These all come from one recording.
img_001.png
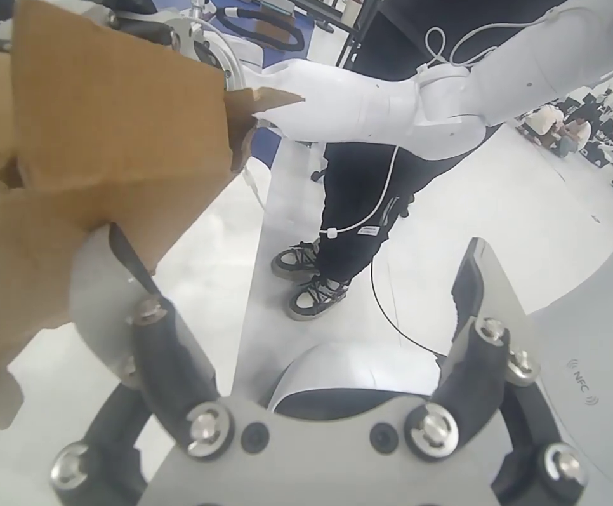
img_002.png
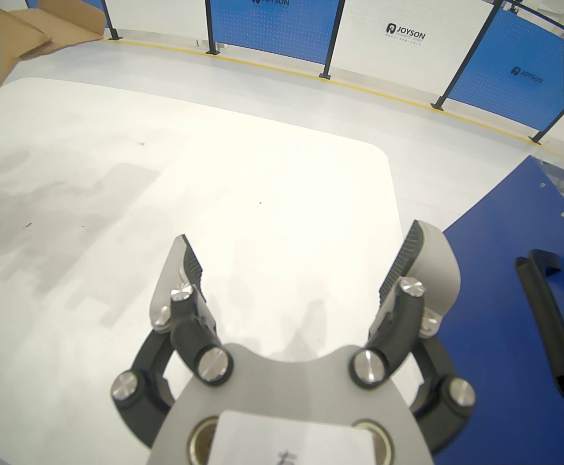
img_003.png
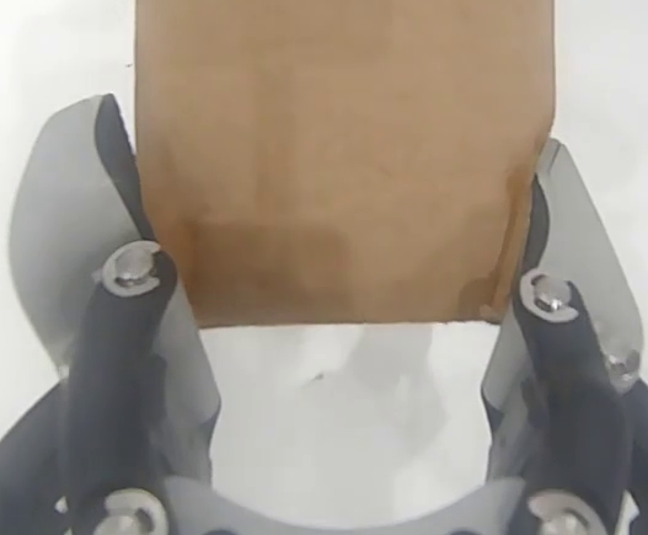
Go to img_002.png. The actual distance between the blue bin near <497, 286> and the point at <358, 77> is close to 304.5cm.
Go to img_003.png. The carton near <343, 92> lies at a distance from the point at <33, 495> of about 8.1cm.
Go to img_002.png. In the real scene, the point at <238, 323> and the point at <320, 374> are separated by 18.9cm, point to point.
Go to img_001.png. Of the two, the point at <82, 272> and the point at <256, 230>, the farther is the point at <256, 230>.
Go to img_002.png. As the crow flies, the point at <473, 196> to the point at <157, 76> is 316.3cm.
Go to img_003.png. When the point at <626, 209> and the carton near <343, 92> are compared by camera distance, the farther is the point at <626, 209>.
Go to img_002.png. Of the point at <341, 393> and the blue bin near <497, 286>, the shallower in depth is the point at <341, 393>.
